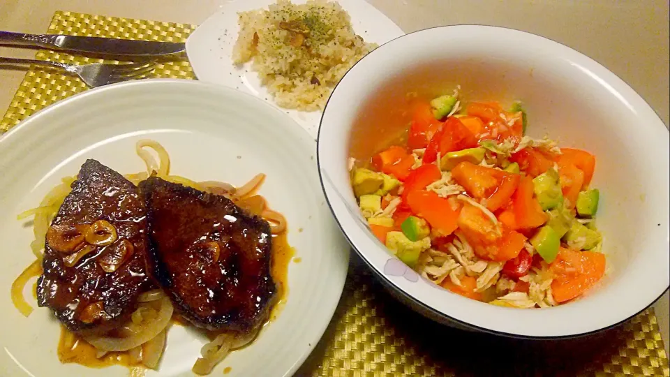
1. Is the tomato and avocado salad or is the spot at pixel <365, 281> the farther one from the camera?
spot at pixel <365, 281>
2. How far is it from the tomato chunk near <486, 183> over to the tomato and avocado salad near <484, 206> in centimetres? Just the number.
1.6
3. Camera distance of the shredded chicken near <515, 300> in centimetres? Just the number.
40.4
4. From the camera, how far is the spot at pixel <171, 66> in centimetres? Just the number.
59.2
